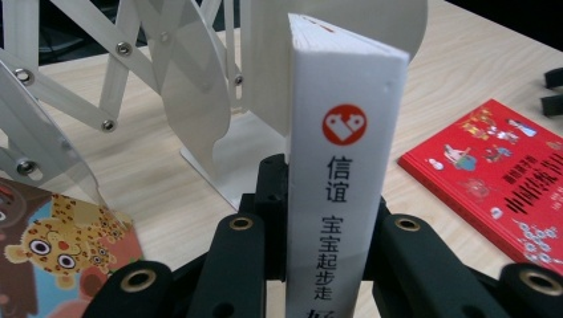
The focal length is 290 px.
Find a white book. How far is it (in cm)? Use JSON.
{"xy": [348, 74], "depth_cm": 4.7}
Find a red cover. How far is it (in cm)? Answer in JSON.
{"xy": [487, 163], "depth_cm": 26.7}
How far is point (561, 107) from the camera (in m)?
0.33
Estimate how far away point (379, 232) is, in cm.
7.5
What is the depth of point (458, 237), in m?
0.23
